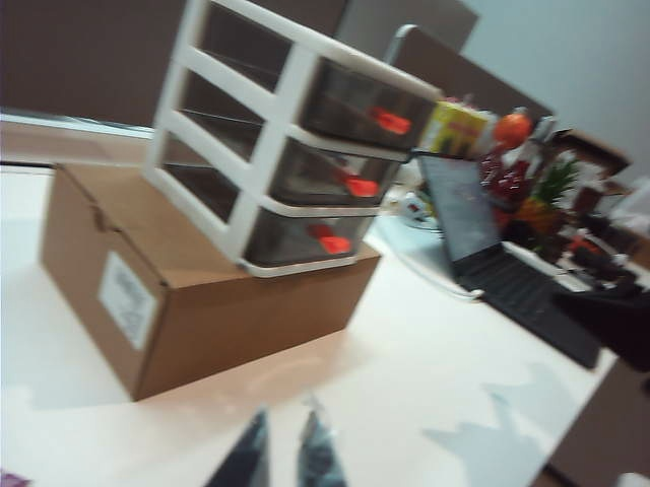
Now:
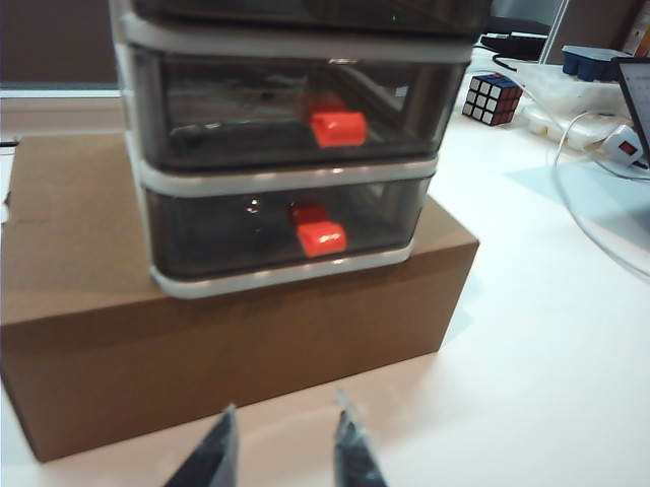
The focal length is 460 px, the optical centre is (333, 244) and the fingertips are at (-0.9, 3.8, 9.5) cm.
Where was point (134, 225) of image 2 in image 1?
[198, 235]
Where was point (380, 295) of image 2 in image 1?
[337, 284]
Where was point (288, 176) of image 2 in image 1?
[330, 209]
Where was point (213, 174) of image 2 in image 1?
[299, 205]
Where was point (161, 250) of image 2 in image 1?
[253, 247]
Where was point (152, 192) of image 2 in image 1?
[269, 212]
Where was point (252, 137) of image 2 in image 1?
[317, 188]
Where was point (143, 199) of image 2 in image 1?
[253, 216]
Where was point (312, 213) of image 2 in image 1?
[325, 231]
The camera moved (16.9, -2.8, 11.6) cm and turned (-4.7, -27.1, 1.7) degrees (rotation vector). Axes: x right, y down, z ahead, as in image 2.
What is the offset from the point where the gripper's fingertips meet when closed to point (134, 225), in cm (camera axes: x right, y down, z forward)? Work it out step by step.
Same point in image 1: (198, 235)
Lens distortion: small
Without the rotation = (198, 235) rotated by (4.7, 27.1, -1.7) degrees = (419, 198)
Shift in x = 419 - 134 = 285 px
Pixels from centre = 419 - 333 = 86 px
Depth = (focal length · move right - pixels from centre · move ahead) / shift = (460 · 16.9 - 86 · 11.6) / 285 = (7774 - 997.6) / 285 = 6776.4 / 285 = 23.8 cm
Right of the camera = (x - centre x) · depth / focal length = (134 - 333) · 23.8 / 460 = -10.3 cm
Down from the camera = (y - centre y) · depth / focal length = (225 - 244) · 23.8 / 460 = -1.0 cm
From the fingertips = (right, down, depth) - fingertips = (-10.3, -1.0, 23.8) - (-0.9, 3.8, 9.5) = (-9.4, -4.8, 14.3) cm
Between the fingers? no
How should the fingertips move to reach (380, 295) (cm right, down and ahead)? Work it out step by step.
Same point in image 1: (337, 284)
Lens distortion: small
Without the rotation = (337, 284) rotated by (4.7, 27.1, -1.7) degrees = (574, 244)
Shift in x = 574 - 380 = 194 px
Pixels from centre = 574 - 333 = 241 px
Depth = (focal length · move right - pixels from centre · move ahead) / shift = (460 · 16.9 - 241 · 11.6) / 194 = (7774 - 2795.6) / 194 = 4978.4 / 194 = 25.7 cm
Right of the camera = (x - centre x) · depth / focal length = (380 - 333) · 25.7 / 460 = 2.6 cm
Down from the camera = (y - centre y) · depth / focal length = (295 - 244) · 25.7 / 460 = 2.8 cm
From the fingertips = (right, down, depth) - fingertips = (2.6, 2.8, 25.7) - (-0.9, 3.8, 9.5) = (3.5, -1.0, 16.2) cm
Between the fingers? no
